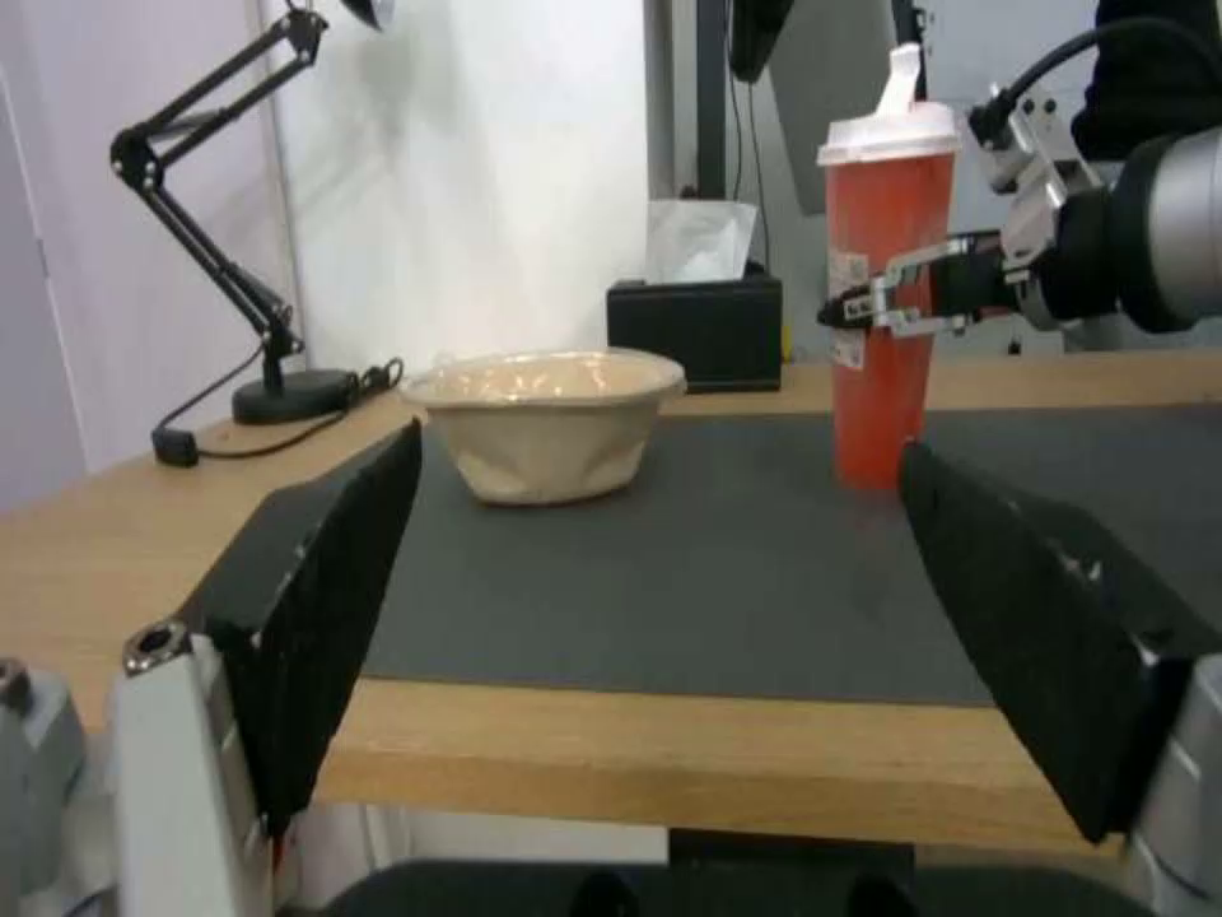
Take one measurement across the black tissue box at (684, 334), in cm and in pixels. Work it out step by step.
Real span ≈ 19.6 cm
Edges: (608, 337), (781, 331)
Span in pixels = sqrt((781 - 608)^2 + (337 - 331)^2) = 173 px
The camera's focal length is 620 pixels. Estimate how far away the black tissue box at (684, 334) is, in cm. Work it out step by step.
Depth = focal length * real span / span in pixels = 620 * 19.6 / 173 = 70.2 cm
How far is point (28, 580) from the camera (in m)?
0.42
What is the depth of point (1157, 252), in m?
0.29
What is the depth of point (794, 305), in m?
2.86
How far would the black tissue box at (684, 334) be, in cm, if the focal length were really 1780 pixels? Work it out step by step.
Depth = focal length * real span / span in pixels = 1780 * 19.6 / 173 = 201.7 cm
